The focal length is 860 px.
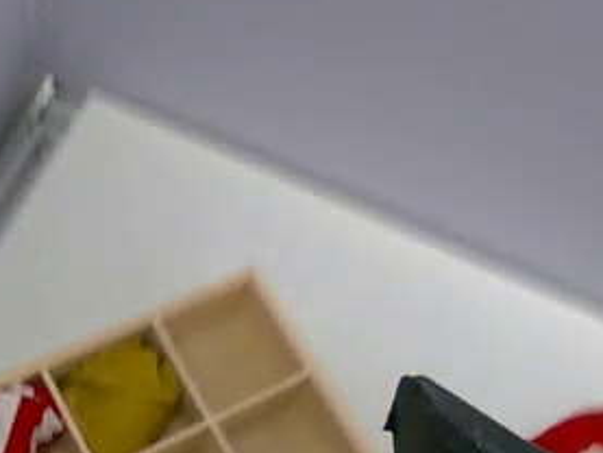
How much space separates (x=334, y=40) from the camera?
0.575 meters

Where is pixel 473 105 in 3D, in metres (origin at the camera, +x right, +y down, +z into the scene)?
(0.111, -0.078, 0.581)

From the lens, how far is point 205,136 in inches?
26.91

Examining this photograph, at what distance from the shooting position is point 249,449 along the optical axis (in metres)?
0.549

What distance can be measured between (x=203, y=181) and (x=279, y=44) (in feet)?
0.420

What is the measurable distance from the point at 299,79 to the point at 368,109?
53 millimetres

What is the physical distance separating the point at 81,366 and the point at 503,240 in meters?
0.340

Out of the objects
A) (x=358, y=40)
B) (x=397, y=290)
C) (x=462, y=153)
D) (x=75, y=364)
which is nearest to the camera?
(x=75, y=364)

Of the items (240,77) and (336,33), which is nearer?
(336,33)

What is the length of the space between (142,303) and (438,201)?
0.237m

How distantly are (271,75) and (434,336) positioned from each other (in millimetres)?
226

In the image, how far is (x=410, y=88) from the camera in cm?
58.6

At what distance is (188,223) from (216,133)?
8.5cm

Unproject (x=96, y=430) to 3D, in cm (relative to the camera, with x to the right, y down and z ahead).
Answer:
(-12.2, 12.2, 49.4)

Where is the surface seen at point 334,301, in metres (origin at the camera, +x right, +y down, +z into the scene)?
(0.023, 0.056, 0.636)

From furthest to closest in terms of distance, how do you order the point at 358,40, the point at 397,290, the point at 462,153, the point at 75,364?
the point at 397,290 → the point at 462,153 → the point at 358,40 → the point at 75,364

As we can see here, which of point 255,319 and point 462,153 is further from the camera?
point 462,153

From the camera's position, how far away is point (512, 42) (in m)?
0.535

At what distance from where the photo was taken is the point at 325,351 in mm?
613

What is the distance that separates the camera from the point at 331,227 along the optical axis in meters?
0.672

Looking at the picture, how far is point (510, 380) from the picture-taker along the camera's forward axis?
643 millimetres

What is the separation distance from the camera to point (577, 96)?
21.66 inches

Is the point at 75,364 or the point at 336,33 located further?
the point at 336,33
